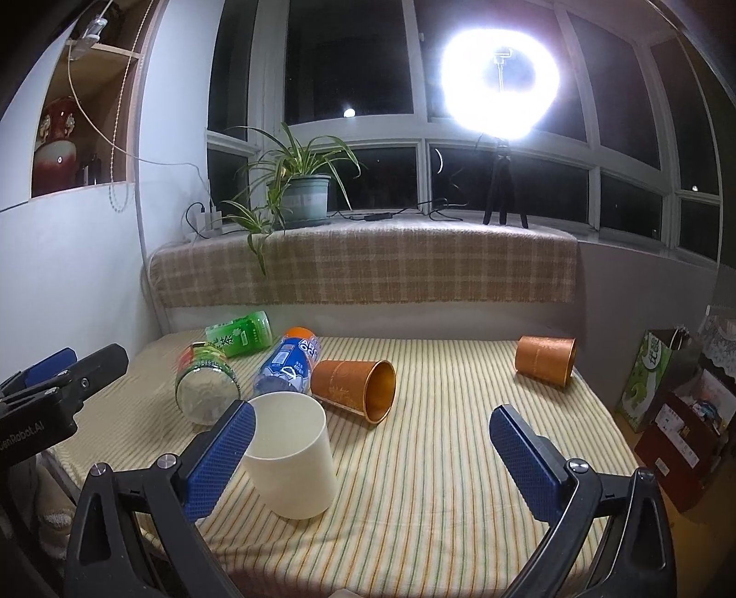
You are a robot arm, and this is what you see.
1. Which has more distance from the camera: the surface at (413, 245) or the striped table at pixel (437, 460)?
The more distant is the surface at (413, 245).
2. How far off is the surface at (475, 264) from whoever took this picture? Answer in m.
Its depth is about 0.464 metres.
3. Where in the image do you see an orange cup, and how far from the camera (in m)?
(354, 388), 0.293 metres
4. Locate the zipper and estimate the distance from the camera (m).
No zipper in view, so I can't say.
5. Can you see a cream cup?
yes
